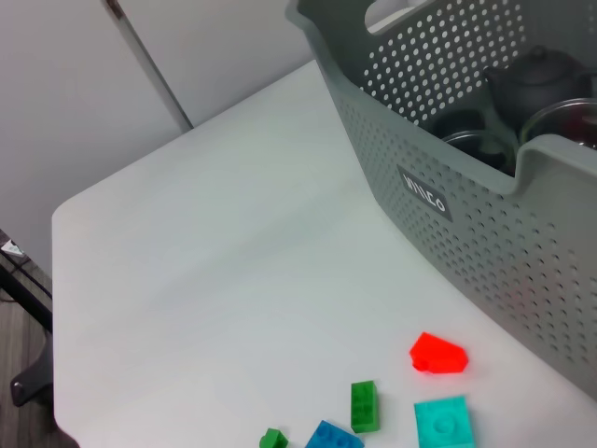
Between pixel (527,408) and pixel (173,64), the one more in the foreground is pixel (527,408).
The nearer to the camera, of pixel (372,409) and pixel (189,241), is pixel (372,409).
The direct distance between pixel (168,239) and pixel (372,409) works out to 33.6cm.
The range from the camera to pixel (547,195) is 23.3cm.
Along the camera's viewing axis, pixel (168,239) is 61.6cm out.
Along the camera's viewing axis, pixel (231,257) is 55.0cm out.
